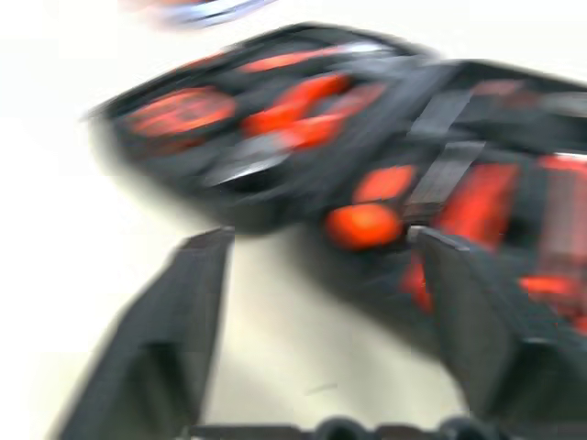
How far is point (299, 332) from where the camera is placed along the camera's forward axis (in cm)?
14.0

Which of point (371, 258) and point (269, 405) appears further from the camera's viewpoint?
point (371, 258)

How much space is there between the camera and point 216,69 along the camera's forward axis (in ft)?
0.816

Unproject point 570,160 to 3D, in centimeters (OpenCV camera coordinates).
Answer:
(15.4, -3.4, 19.7)

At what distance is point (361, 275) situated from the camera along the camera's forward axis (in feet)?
0.477

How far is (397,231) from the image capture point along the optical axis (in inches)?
6.16

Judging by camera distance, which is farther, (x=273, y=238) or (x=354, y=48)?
(x=354, y=48)

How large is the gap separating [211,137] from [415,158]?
0.111m

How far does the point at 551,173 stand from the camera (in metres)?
0.187

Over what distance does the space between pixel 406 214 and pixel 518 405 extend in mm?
101

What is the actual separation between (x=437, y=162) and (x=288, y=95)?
10.0 centimetres

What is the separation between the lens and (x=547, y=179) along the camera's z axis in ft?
0.606

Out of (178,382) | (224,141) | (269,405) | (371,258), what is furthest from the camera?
(224,141)

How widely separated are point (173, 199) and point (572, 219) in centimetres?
19.6

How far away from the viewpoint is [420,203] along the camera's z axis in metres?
0.168

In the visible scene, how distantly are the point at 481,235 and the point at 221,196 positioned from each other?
4.58 inches

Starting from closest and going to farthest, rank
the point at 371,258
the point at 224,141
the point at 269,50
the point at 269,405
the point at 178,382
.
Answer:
1. the point at 178,382
2. the point at 269,405
3. the point at 371,258
4. the point at 224,141
5. the point at 269,50

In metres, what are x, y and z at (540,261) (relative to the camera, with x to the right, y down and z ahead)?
(0.105, 0.017, 0.152)

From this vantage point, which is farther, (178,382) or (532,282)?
(532,282)

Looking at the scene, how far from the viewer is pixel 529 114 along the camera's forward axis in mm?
231

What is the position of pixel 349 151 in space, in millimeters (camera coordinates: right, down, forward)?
(29, -36, 186)

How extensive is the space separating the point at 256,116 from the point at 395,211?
0.102 meters

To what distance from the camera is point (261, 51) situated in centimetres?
27.5
